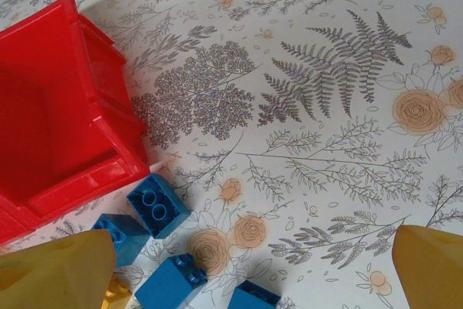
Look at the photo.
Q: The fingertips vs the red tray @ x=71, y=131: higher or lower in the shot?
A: Lower.
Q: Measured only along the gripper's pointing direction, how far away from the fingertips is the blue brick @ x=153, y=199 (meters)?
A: 0.150 meters.
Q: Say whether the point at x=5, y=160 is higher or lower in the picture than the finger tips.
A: Higher.
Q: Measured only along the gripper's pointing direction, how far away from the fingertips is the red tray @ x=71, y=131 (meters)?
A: 0.225 meters.
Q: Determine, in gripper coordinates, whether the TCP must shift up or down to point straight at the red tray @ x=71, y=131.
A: Down.
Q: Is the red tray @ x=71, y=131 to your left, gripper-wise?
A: Yes.
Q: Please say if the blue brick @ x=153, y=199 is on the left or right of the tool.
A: Left.
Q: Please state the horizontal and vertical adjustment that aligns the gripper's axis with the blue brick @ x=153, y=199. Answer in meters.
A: Left by 0.087 meters, then down by 0.102 meters.
